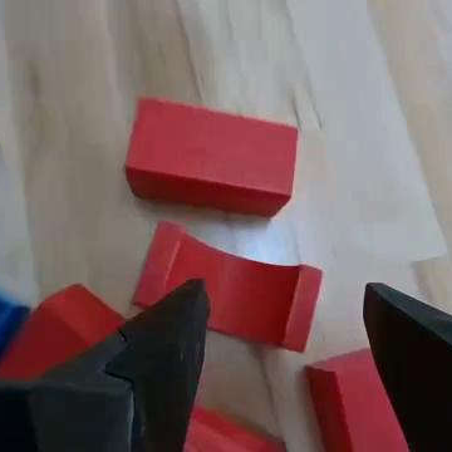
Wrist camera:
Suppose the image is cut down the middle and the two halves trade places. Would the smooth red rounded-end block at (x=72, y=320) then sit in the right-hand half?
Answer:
yes
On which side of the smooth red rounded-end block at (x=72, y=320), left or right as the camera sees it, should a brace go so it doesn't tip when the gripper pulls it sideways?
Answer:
right
